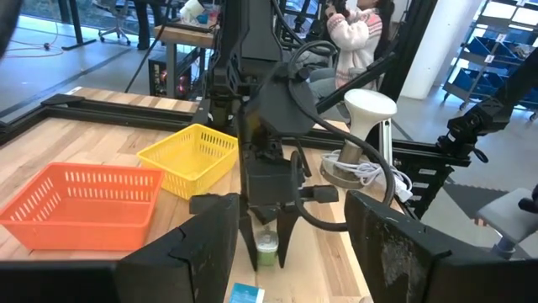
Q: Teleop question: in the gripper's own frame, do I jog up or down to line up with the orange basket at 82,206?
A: down
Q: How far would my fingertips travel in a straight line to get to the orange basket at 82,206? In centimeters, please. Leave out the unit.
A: 39.3
